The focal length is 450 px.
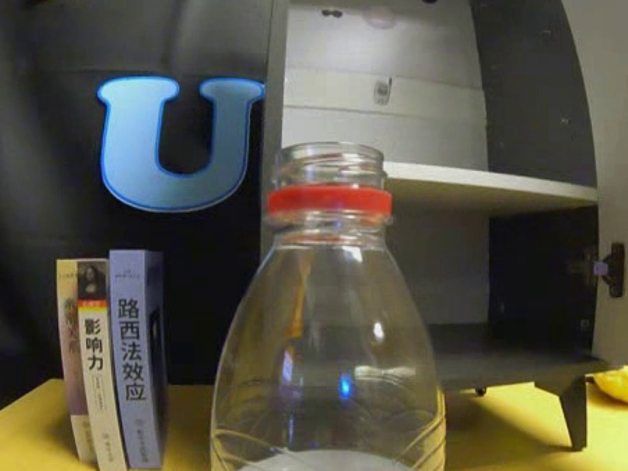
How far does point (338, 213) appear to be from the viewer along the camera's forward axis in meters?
0.102

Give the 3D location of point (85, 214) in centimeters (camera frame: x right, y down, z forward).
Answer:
(-39.5, -5.2, 70.0)

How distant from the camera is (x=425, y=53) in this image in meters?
0.686

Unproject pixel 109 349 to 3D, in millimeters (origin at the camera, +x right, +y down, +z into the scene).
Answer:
(-195, 116, 375)

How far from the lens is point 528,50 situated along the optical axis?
1.803 feet

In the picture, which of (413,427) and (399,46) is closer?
(413,427)

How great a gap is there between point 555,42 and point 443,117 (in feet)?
0.776

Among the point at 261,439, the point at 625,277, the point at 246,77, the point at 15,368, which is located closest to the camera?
the point at 261,439

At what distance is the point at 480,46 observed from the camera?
2.275 feet

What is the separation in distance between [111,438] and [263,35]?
2.743ft

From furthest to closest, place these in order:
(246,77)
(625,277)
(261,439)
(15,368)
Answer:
(246,77), (15,368), (625,277), (261,439)

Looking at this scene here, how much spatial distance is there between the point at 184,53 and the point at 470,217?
0.632 metres

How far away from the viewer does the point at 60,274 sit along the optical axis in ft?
1.269

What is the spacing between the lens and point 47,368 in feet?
2.153

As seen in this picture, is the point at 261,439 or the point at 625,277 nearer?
the point at 261,439

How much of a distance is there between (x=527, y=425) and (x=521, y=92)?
53.6 cm

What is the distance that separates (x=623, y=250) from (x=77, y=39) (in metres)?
0.990

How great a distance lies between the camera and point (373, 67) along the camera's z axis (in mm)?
665

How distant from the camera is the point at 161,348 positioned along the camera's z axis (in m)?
0.549

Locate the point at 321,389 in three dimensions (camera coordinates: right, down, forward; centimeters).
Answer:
(0.2, 3.7, 8.8)

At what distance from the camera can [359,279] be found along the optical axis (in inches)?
3.92

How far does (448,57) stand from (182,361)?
0.750 m
